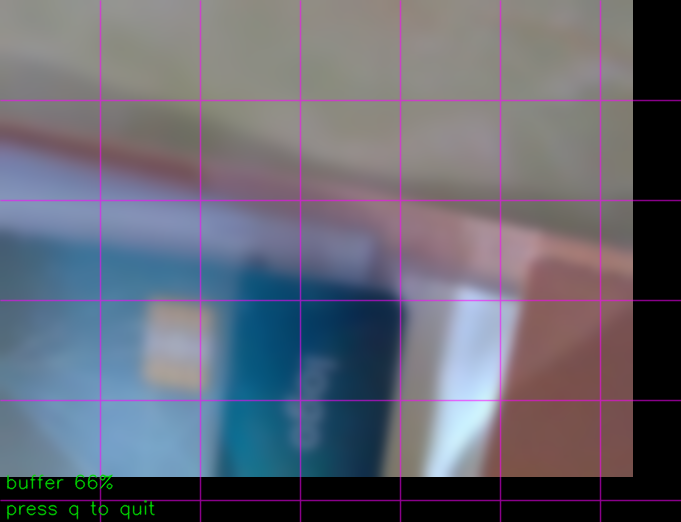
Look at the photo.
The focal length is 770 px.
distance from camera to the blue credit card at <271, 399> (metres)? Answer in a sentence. The distance from the camera to the blue credit card at <271, 399> is 0.092 m.
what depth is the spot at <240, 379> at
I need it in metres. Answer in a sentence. The camera depth at the spot at <240, 379> is 0.092 m.
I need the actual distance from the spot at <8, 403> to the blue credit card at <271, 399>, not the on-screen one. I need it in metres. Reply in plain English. Straight-line distance, the spot at <8, 403> to the blue credit card at <271, 399>: 0.034 m.
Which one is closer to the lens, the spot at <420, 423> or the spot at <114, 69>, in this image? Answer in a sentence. Of the spot at <114, 69> and the spot at <420, 423>, the one nearer the lens is the spot at <420, 423>.
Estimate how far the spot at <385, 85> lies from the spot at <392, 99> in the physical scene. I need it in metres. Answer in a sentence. The direct distance between the spot at <392, 99> and the spot at <385, 85> works out to 0.002 m.
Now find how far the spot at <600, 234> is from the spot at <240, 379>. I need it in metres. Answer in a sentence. The direct distance between the spot at <240, 379> and the spot at <600, 234> works out to 0.046 m.
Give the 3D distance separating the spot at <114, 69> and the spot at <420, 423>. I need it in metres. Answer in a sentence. The 3D distance between the spot at <114, 69> and the spot at <420, 423> comes to 0.065 m.
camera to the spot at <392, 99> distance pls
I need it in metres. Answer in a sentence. Along the camera's viewing axis, the spot at <392, 99> is 0.095 m out.
